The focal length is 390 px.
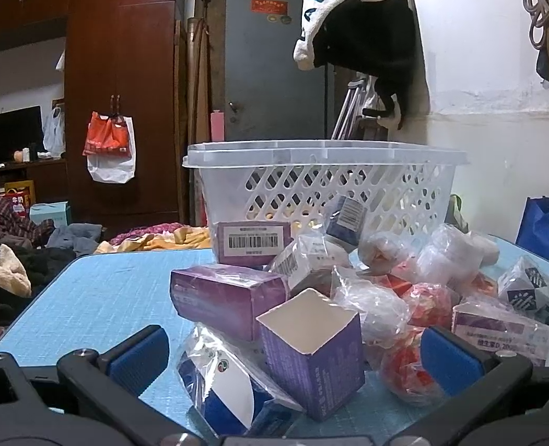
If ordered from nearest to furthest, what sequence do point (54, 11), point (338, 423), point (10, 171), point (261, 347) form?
1. point (338, 423)
2. point (261, 347)
3. point (54, 11)
4. point (10, 171)

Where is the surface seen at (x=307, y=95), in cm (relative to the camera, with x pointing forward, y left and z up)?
(280.0, -24.2, 95.1)

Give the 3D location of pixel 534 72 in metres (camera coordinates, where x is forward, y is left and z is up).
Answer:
(0.780, -0.656, 0.397)

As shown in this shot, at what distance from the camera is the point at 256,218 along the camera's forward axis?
338mm

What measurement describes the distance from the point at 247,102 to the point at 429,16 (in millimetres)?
1672

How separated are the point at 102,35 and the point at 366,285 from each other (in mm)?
2629

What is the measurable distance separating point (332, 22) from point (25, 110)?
2418 millimetres

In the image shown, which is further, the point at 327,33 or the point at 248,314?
the point at 327,33

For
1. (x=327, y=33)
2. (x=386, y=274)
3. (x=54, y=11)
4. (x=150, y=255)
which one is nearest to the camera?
(x=386, y=274)

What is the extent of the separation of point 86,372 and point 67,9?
2.85 meters

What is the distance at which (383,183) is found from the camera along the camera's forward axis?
351 millimetres

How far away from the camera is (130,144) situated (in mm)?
2327

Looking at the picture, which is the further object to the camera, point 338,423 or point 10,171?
point 10,171

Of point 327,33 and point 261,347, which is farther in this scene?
point 327,33

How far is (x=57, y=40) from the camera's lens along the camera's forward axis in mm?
2481

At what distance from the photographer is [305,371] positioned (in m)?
0.17

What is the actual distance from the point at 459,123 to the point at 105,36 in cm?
220.2

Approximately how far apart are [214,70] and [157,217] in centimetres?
117.6

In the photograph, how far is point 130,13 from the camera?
7.118 ft

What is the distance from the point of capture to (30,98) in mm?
2563

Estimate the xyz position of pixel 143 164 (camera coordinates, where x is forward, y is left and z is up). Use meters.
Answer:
(2.428, 0.856, 0.387)

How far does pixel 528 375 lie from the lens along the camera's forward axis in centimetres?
7.7

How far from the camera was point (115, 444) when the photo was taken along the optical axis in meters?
0.06
